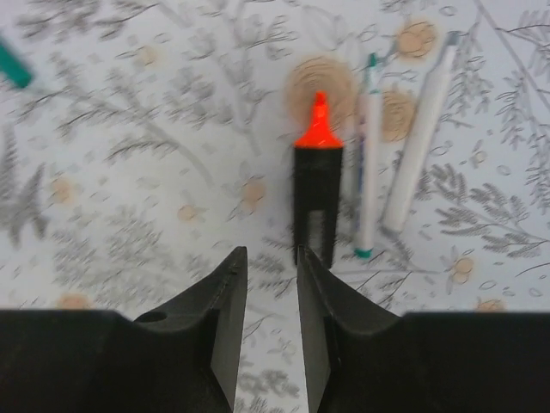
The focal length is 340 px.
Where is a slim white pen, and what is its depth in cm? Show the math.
Location: (438, 79)
Endpoints: (390, 232), (453, 32)
Size in pixels = √((453 - 390)² + (232 - 32)²) = 210 px
Real size ≈ 11.0 cm
Distance from the camera = focal length · real size / size in pixels = 340 · 11.0 / 210 = 17.8 cm
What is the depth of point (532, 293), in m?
0.213
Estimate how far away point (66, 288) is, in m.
0.222
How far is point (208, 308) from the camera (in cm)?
8.1
